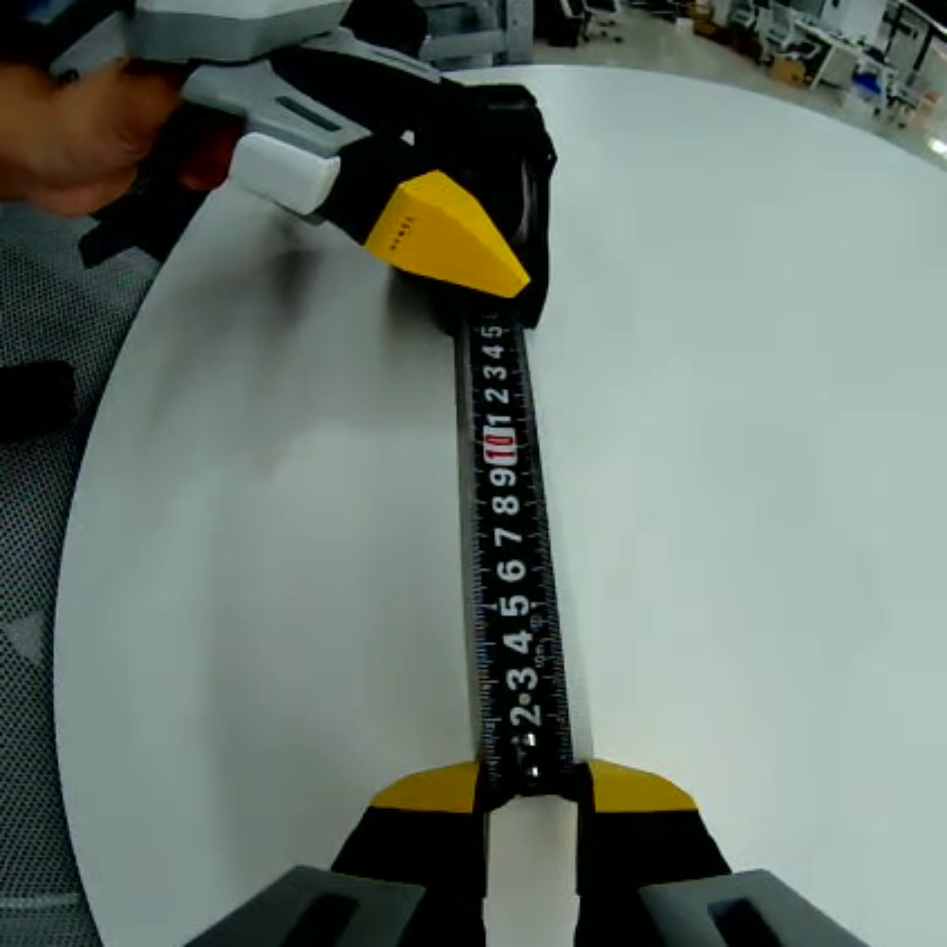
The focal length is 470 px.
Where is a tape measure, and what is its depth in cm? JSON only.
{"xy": [516, 634], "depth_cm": 11.7}
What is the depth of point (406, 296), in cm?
18.8
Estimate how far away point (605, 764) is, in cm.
9.9
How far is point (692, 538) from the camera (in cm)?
15.5
